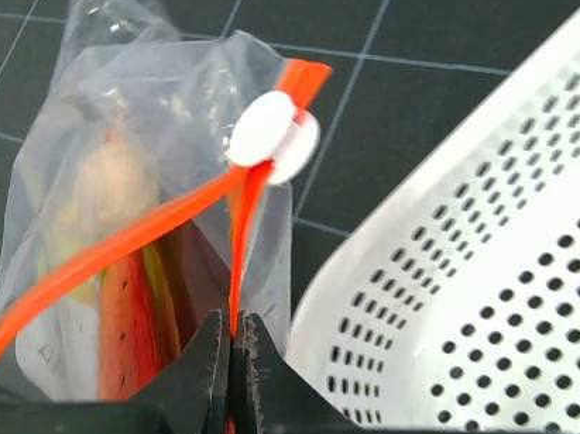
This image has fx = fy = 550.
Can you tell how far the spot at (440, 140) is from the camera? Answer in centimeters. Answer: roughly 30.4 centimeters
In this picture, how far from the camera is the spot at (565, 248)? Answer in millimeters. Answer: roughly 259 millimeters
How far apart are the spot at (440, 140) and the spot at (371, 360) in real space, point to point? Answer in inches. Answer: roughly 5.0 inches
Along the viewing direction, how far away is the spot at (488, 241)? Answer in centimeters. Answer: roughly 25.9 centimeters
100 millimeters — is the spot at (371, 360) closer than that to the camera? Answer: no
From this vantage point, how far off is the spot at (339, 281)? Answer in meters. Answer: roughly 0.204 meters
